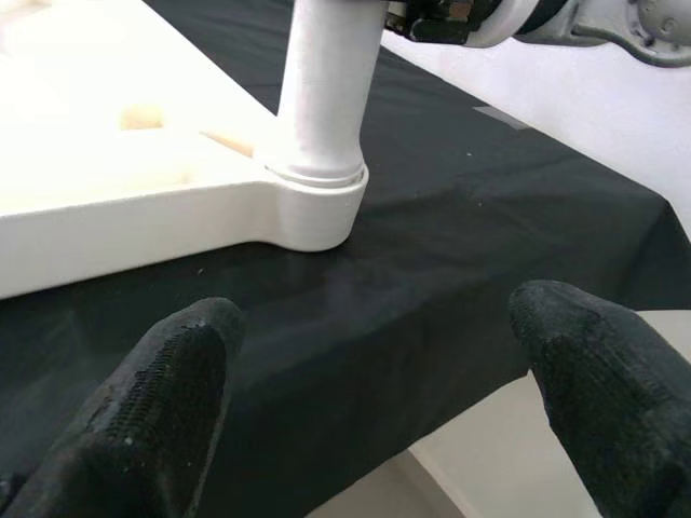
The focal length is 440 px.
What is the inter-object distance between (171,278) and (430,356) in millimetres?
155

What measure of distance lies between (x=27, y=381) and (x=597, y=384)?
0.617 feet

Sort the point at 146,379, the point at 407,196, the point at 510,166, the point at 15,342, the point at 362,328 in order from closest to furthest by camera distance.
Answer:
1. the point at 146,379
2. the point at 15,342
3. the point at 362,328
4. the point at 407,196
5. the point at 510,166

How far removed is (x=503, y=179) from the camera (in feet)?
1.289

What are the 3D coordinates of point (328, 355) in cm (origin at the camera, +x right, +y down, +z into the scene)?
(-1.0, 4.8, 21.5)

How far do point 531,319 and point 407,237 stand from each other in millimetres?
191

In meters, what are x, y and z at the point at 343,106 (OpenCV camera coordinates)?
(-0.002, -0.074, 0.215)

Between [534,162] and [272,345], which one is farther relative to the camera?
[534,162]

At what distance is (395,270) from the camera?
25.4 centimetres

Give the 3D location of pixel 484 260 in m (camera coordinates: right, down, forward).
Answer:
(0.090, 0.002, 0.291)

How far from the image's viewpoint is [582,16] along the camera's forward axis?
0.694ft

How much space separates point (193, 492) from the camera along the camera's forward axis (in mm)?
68

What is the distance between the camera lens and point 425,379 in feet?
0.895

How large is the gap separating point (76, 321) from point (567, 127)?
0.525 m

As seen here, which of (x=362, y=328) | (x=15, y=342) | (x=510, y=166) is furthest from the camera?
(x=510, y=166)

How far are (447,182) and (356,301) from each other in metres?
0.171

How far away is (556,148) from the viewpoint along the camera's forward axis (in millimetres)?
497

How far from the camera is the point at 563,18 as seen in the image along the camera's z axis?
21.3 centimetres

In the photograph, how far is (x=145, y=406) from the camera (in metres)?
0.064

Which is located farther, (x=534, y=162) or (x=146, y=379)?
(x=534, y=162)

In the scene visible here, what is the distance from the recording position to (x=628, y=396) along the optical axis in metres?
0.064

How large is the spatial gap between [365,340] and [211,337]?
152 mm
